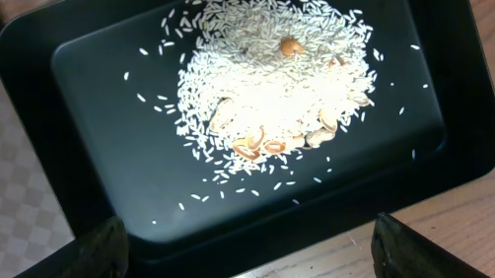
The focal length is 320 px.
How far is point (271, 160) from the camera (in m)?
0.229
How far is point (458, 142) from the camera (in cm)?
23.2
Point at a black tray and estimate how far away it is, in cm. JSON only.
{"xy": [67, 45], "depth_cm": 21.3}
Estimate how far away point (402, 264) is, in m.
0.077
